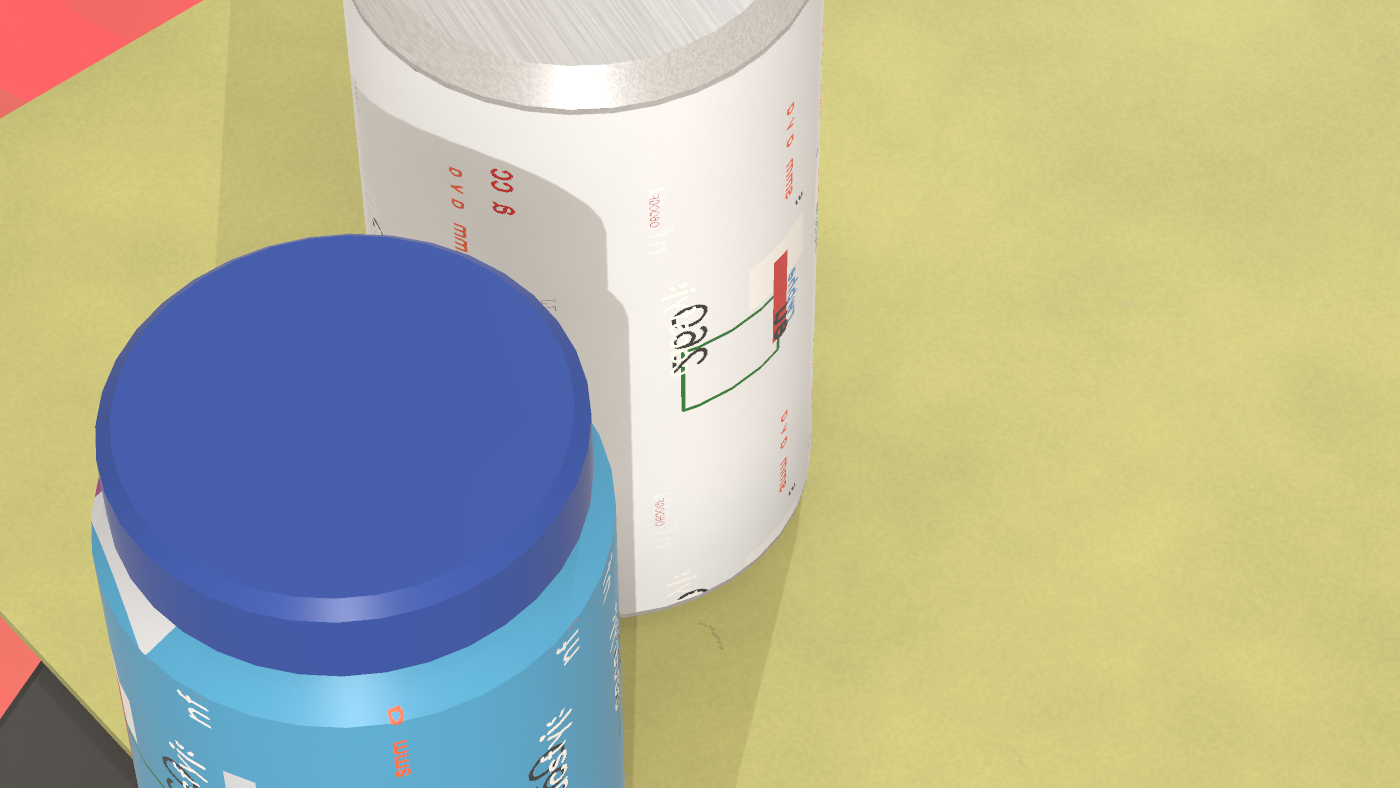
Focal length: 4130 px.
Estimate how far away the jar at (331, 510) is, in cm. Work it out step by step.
Physical size: about 6.5 cm
Opposite edges: (92, 510), (615, 510)
Size in the image = 615 - 92 = 523 px
Depth = focal length * physical size / size in the image = 4130 * 6.5 / 523 = 51.3 cm
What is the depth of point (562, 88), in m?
0.539
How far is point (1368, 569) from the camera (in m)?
0.638
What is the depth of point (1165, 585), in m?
0.637
